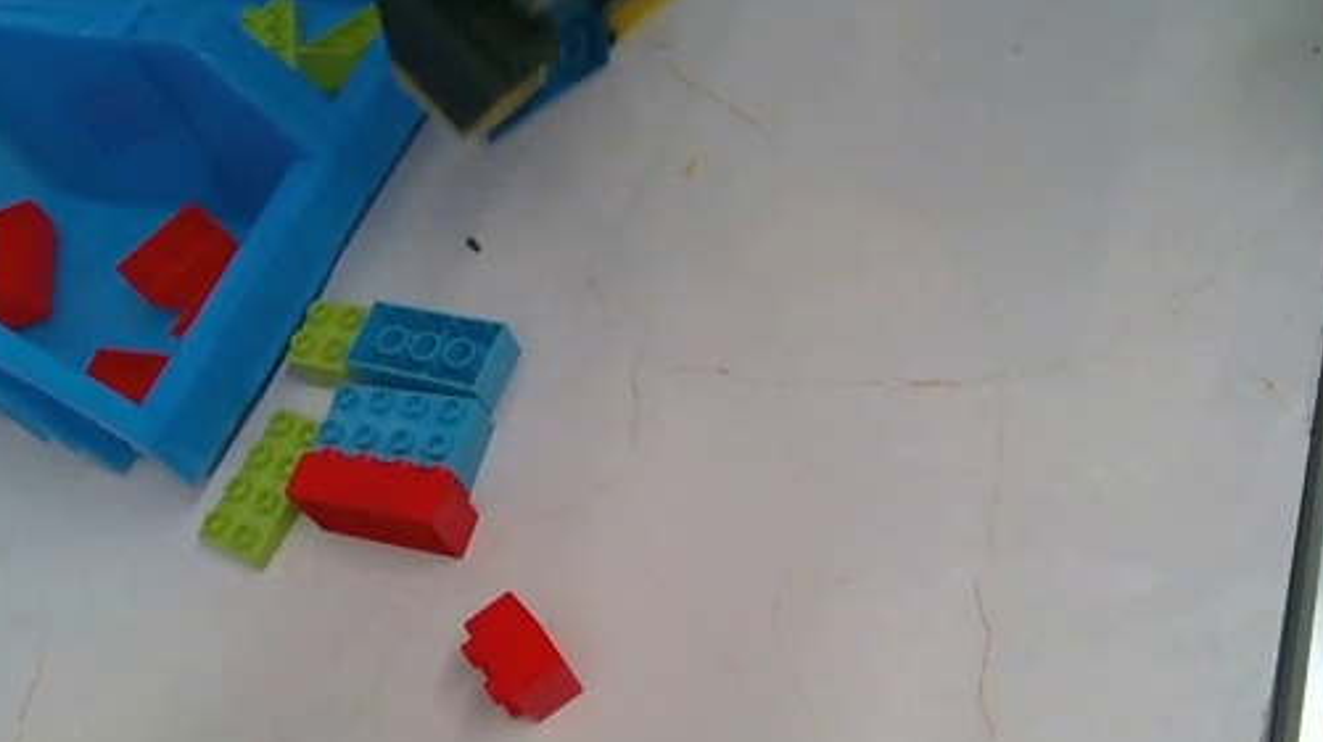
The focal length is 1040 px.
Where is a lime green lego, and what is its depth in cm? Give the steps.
Pixel: (252, 516)
Edge pixels: (228, 554), (316, 422)
Size in pixels = √((316 − 228)² + (554 − 422)²) = 159 px
Physical size ≈ 6.3 cm
Distance from the camera = focal length × physical size / size in pixels = 1040 × 6.3 / 159 = 41.2 cm
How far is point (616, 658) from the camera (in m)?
0.353
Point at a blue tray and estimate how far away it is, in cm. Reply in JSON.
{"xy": [59, 56], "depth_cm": 43.3}
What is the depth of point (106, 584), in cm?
42.4
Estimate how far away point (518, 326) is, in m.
0.430
